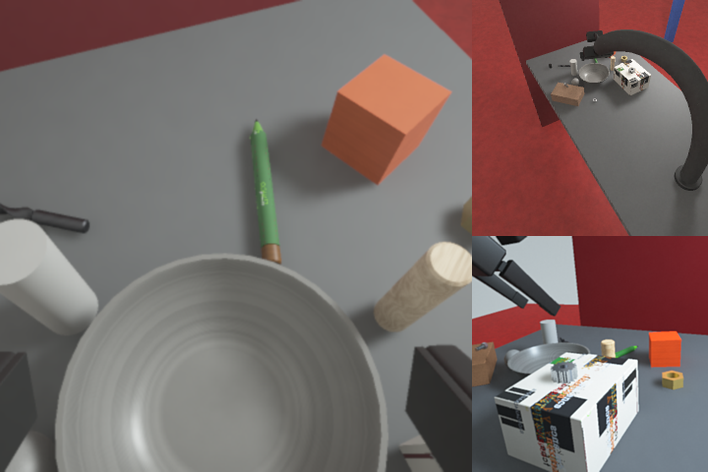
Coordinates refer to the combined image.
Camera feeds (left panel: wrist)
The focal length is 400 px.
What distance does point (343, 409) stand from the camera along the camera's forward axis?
0.669 feet

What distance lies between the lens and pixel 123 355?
0.216 meters

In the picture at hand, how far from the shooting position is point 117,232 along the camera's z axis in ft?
0.905

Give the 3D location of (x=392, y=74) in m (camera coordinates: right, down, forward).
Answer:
(0.108, -0.111, 0.279)

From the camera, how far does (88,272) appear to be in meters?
0.261

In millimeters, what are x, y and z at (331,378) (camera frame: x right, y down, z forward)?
(50, 75, 213)

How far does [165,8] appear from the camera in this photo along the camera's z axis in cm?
54.5

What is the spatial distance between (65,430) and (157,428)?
0.051m

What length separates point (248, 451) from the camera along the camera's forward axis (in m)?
0.210

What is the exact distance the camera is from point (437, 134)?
1.065 feet

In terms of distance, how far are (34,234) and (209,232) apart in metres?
0.122

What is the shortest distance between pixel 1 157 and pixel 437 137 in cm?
34.3

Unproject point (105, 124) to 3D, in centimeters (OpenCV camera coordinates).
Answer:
(-10.7, -9.1, 32.4)

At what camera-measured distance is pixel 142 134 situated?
32.0 cm

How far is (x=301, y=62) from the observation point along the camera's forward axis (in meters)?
0.365

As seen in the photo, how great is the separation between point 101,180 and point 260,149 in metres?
0.121
